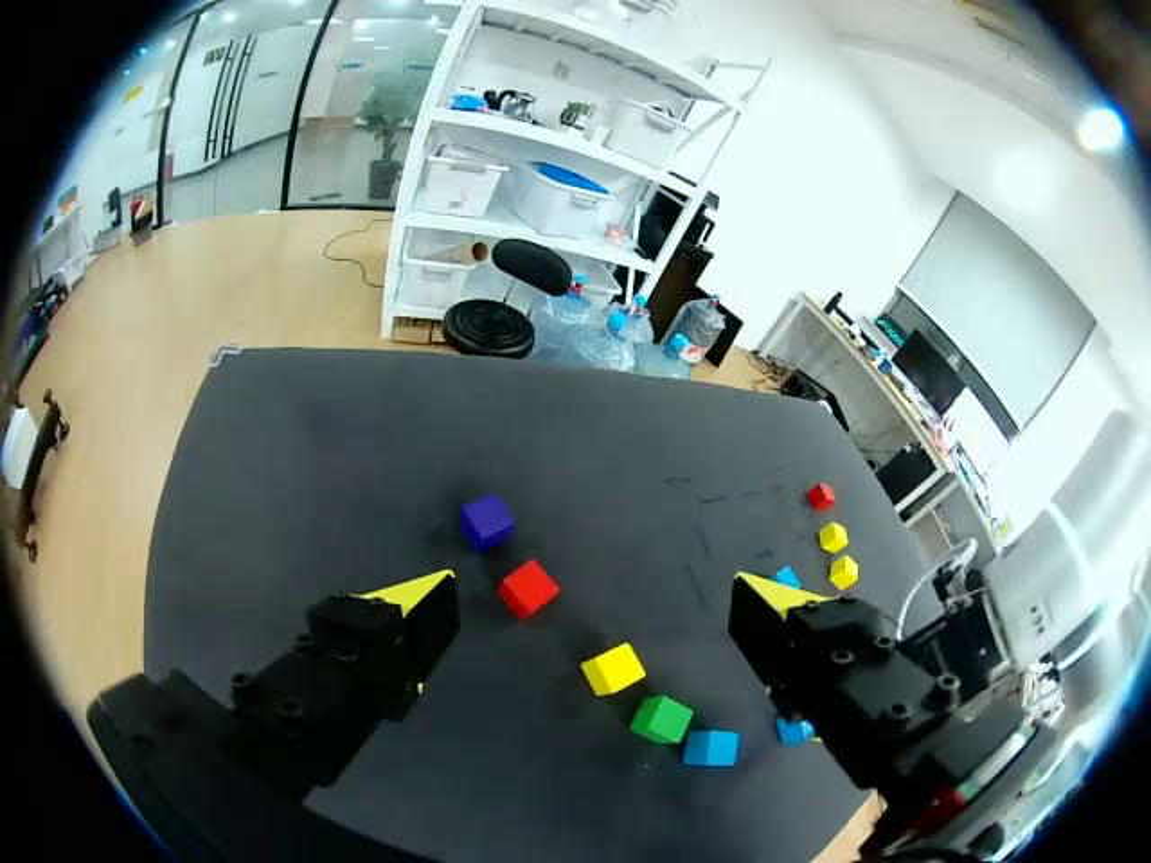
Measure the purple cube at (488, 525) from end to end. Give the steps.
Actual size ≈ 3.5 cm
Opposite edges: (478, 501), (496, 544)
Apparent size = √((496 - 478)² + (544 - 501)²) = 47 px
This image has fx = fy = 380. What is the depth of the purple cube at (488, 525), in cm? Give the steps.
Distance from the camera = focal length · actual size / apparent size = 380 · 3.5 / 47 = 28.3 cm
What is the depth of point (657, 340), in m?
2.11
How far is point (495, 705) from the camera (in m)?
0.20
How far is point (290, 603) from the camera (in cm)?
18.2
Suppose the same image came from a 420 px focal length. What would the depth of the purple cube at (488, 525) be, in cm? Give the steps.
Distance from the camera = focal length · actual size / apparent size = 420 · 3.5 / 47 = 31.3 cm
